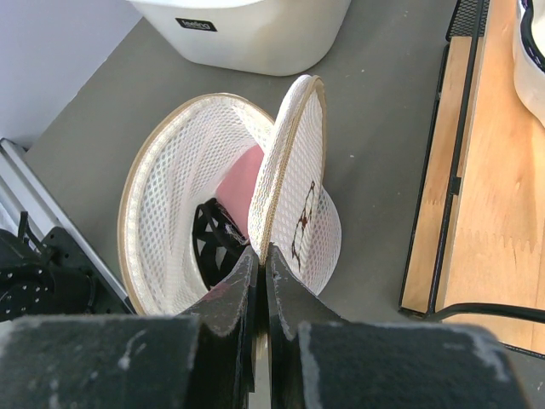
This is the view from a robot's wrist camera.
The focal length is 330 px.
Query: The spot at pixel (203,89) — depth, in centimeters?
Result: approximately 44.2 cm
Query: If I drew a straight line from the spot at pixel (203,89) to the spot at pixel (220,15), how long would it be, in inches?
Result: approximately 5.9 in
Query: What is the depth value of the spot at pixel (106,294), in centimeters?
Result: approximately 39.4 cm
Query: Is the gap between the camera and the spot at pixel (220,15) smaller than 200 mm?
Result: no
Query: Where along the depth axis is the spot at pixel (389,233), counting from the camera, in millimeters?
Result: approximately 330 mm
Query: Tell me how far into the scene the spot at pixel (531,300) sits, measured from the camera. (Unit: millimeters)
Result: approximately 146 mm
